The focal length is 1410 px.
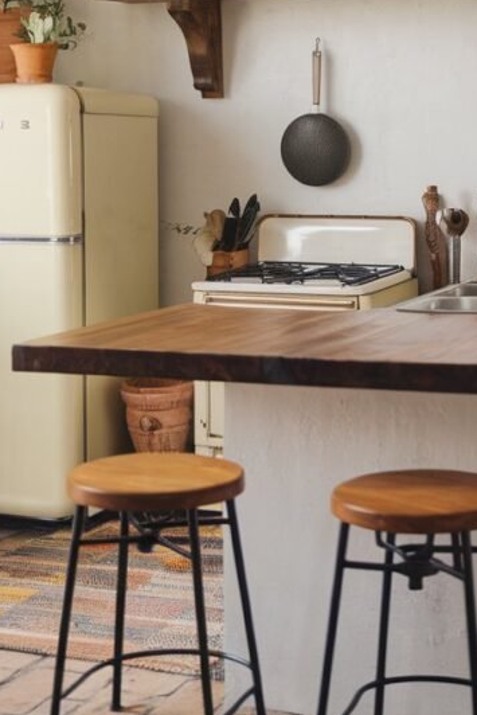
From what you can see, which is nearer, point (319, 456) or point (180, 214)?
point (319, 456)

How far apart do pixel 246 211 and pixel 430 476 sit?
2.49 m

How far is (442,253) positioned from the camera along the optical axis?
481cm

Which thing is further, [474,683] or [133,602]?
[133,602]

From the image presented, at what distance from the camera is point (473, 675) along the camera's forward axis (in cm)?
261

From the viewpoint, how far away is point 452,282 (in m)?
4.83

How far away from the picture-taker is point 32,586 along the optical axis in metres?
4.23

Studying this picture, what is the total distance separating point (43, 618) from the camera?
12.9 feet

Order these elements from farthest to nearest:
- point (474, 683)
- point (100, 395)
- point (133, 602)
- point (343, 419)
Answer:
point (100, 395) → point (133, 602) → point (343, 419) → point (474, 683)

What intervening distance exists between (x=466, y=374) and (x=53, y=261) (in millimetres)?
2380

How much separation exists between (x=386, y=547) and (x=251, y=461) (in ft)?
1.83

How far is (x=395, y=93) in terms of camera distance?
4864 mm

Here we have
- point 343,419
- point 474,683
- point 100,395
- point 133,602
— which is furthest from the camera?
point 100,395

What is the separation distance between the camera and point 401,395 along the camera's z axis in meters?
3.03

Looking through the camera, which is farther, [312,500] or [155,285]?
[155,285]

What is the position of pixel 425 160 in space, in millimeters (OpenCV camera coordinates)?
(648, -682, 4856)

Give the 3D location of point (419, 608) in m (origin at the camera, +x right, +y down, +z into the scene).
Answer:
(0.39, 0.54, 3.08)

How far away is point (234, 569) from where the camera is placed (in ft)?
10.6

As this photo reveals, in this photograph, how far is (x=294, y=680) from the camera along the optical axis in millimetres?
3222

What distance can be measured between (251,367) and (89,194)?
2.21 metres

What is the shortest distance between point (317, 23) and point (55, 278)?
1.31 metres

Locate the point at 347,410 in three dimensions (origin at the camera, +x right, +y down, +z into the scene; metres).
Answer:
(0.24, 0.11, 3.08)

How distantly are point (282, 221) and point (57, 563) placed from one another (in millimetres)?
1485
